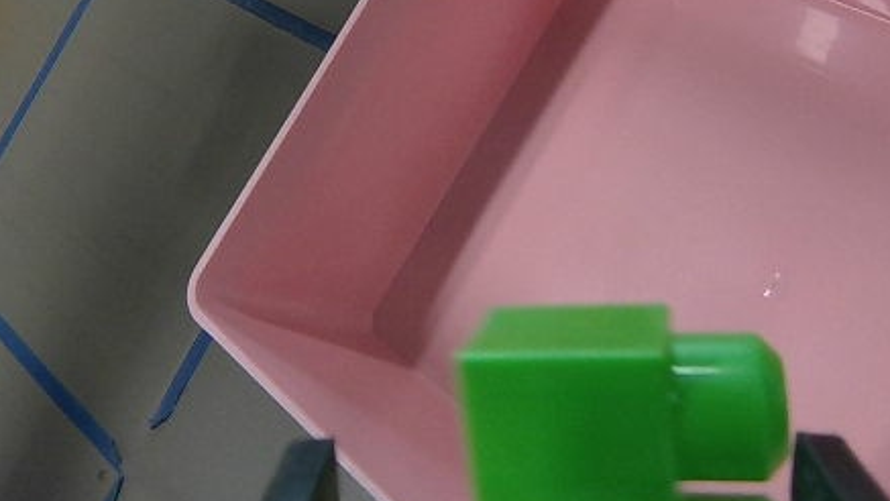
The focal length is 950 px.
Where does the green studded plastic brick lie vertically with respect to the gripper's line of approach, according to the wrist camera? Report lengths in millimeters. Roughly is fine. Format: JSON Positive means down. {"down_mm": -16}
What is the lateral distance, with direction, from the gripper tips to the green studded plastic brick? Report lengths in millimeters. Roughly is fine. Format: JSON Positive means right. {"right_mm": 5}
